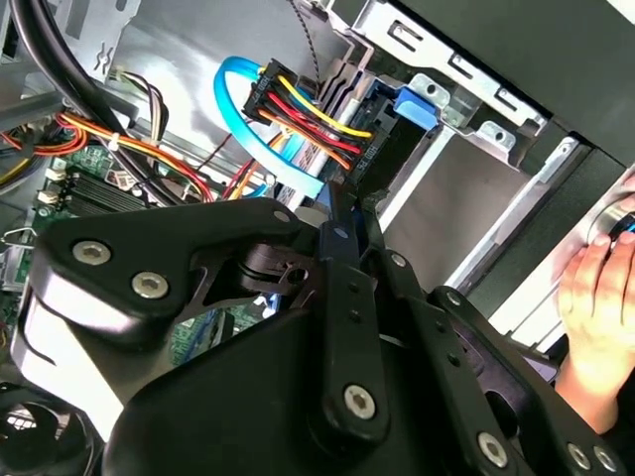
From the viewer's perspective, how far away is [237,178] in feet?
0.83

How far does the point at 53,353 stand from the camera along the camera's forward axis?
0.07 metres

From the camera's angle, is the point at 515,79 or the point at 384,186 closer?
the point at 515,79

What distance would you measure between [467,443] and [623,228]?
0.38 meters

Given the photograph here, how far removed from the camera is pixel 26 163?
0.929 ft

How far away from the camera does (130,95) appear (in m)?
0.29

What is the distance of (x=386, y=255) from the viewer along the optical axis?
0.410 feet

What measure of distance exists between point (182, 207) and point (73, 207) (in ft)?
0.85

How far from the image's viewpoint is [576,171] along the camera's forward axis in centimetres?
15.3

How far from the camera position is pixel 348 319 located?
0.08m

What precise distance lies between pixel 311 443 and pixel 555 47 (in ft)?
0.48

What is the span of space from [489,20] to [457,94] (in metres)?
0.03

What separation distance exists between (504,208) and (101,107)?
0.20 m

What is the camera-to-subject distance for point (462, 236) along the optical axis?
21.8 centimetres

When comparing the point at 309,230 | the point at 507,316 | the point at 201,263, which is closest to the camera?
the point at 201,263

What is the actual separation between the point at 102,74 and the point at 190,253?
0.661 feet

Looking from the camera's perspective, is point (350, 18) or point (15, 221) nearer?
point (350, 18)

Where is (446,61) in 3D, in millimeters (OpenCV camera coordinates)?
(45, -60, 136)

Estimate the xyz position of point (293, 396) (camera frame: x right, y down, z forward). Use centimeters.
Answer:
(-0.4, 2.8, 6.8)

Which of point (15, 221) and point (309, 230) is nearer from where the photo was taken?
point (309, 230)

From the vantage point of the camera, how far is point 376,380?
6.9 centimetres

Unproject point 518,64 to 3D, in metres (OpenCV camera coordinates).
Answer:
(0.069, -0.059, 0.134)

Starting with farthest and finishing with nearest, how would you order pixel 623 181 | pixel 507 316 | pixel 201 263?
pixel 507 316, pixel 623 181, pixel 201 263
